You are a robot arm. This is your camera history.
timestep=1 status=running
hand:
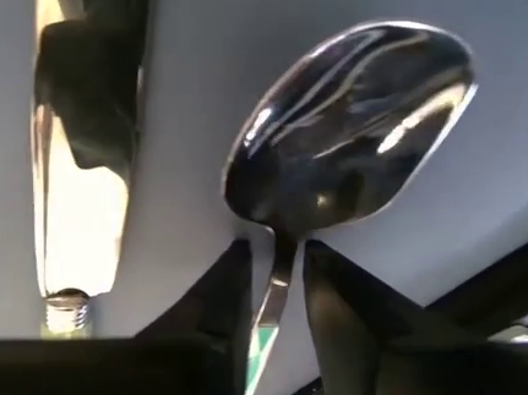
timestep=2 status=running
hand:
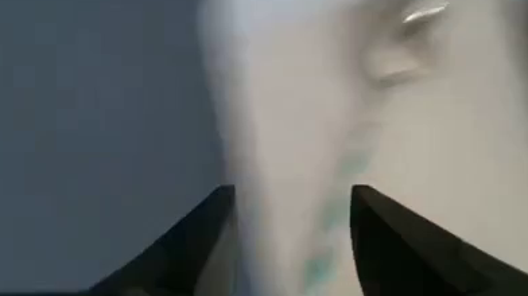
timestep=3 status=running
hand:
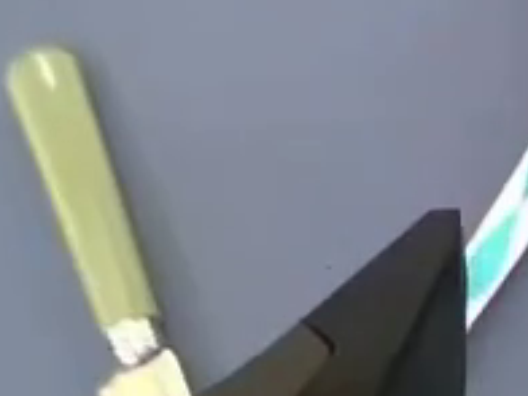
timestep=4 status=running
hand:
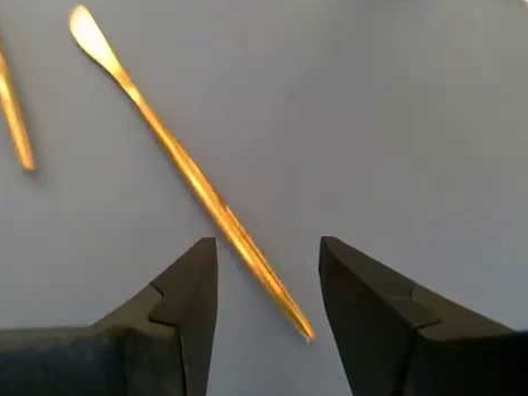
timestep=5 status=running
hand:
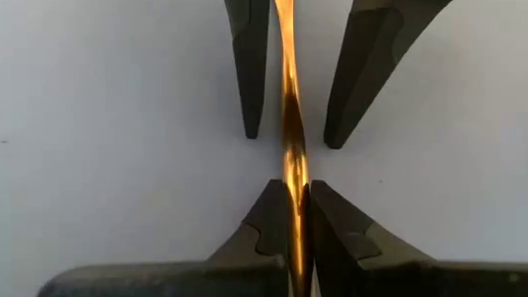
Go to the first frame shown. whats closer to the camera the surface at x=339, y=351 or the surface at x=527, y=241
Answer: Depth-wise, of the surface at x=339, y=351 and the surface at x=527, y=241, the nearer is the surface at x=339, y=351.
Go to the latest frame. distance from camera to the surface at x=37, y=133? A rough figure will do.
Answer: The depth at the surface at x=37, y=133 is 4 inches.
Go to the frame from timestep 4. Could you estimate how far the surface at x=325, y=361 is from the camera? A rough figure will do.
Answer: From the lens, the surface at x=325, y=361 is about 5 inches away.
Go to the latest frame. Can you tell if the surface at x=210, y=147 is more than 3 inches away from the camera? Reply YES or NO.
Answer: YES.
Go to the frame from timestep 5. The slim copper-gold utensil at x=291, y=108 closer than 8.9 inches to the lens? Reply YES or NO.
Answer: YES.
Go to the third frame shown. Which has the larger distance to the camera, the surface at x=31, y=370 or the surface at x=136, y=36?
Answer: Between the surface at x=31, y=370 and the surface at x=136, y=36, the one lying at greater depth is the surface at x=136, y=36.
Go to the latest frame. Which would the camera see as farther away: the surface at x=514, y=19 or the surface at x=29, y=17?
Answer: Depth comparison of the surface at x=514, y=19 and the surface at x=29, y=17: the farther is the surface at x=514, y=19.
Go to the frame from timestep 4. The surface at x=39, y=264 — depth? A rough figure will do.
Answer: The camera sees the surface at x=39, y=264 at a depth of 5 inches.
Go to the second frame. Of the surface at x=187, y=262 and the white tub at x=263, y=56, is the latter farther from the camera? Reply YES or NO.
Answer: YES.
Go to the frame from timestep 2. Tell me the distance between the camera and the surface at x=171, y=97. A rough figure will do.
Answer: The distance between the lens and the surface at x=171, y=97 is 11 inches.
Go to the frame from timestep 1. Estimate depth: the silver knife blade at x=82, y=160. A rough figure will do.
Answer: The depth at the silver knife blade at x=82, y=160 is 3 inches.
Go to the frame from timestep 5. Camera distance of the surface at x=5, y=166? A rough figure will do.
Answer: From the look of it, the surface at x=5, y=166 is 4 inches from the camera.
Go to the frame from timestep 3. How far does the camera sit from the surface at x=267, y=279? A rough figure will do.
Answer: Seen from the camera, the surface at x=267, y=279 lies at a depth of 9 inches.
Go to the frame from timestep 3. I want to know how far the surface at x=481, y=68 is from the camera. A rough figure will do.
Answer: The estimated depth of the surface at x=481, y=68 from the camera is 9 inches.
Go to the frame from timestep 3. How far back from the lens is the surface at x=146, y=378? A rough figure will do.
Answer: Along the camera's viewing axis, the surface at x=146, y=378 is 9 inches out.
